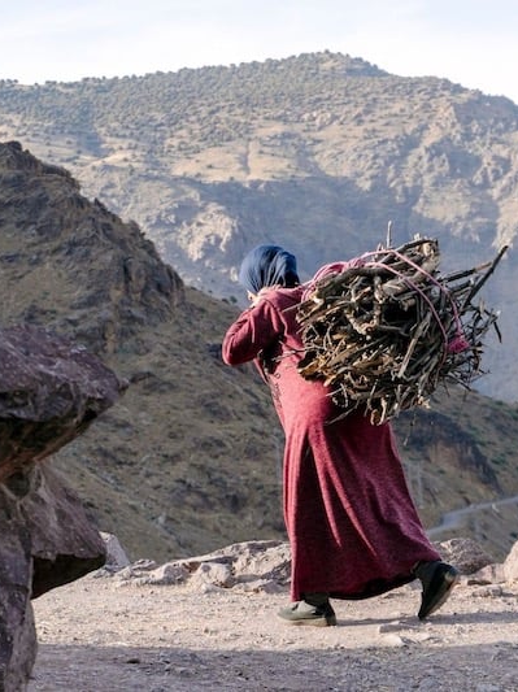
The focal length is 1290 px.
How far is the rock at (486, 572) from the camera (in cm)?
886.3
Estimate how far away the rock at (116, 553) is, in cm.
996.9
